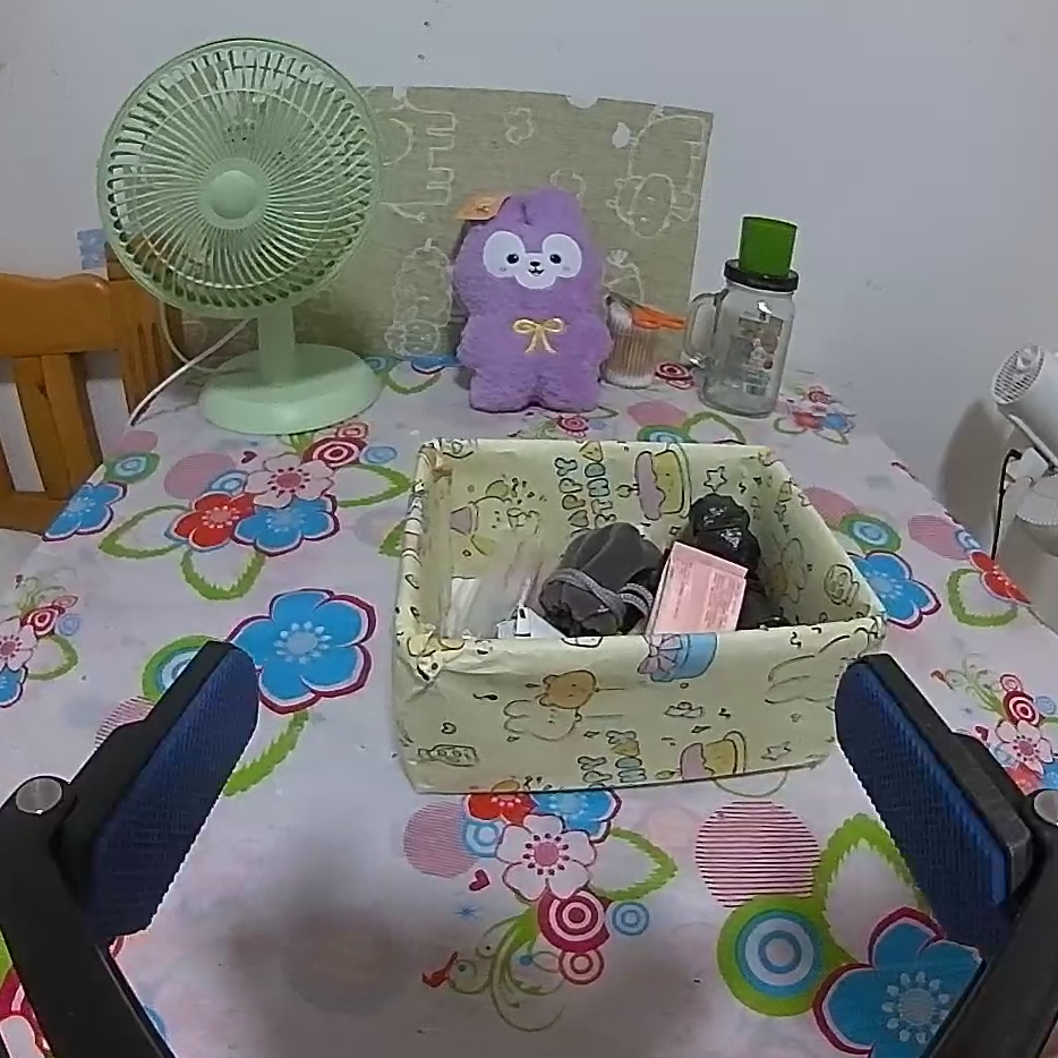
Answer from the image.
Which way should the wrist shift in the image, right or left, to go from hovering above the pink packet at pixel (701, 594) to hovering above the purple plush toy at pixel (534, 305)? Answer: left
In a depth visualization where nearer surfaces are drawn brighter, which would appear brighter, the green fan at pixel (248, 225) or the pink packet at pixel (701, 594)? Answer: the pink packet
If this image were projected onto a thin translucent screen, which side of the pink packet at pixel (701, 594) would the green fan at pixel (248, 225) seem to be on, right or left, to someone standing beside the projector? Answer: left
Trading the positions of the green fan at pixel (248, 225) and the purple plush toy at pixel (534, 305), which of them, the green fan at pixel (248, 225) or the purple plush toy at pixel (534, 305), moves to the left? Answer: the purple plush toy
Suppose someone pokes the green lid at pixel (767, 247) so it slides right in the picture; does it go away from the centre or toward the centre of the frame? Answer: away from the centre
